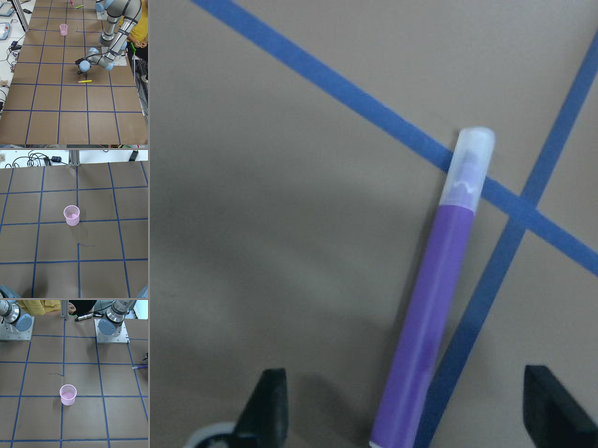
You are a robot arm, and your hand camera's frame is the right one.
left or right for the purple pen at x=432, y=308
Answer in a sentence.
Pretty sure it's right.
Give the vertical distance between the gripper's pointing direction and the purple pen at x=432, y=308 in the hand-mounted camera view. I need it in mm. Tell me briefly.
Estimate: 23 mm up.
